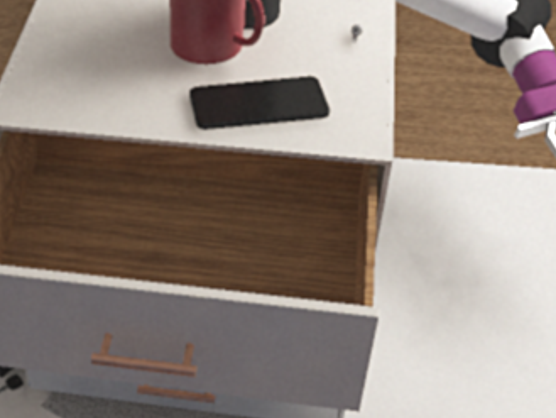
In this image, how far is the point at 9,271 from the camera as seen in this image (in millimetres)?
946

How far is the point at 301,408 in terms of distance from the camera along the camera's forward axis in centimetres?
136.3

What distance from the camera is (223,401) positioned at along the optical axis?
53.94 inches

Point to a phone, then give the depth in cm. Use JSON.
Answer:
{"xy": [259, 102], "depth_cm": 112.6}

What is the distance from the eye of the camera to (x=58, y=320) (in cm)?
98.2

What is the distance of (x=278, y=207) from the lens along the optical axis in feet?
4.069

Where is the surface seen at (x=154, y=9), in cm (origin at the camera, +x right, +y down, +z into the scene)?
(-15.0, -24.4, 126.3)

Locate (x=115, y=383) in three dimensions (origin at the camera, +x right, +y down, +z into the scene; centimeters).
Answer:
(-21.6, 23.4, 136.5)

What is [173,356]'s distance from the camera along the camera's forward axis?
1.003 metres

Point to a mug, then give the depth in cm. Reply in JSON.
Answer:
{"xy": [210, 4], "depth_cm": 113.1}

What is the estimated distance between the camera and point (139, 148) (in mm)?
1247

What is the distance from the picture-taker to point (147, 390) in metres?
1.314
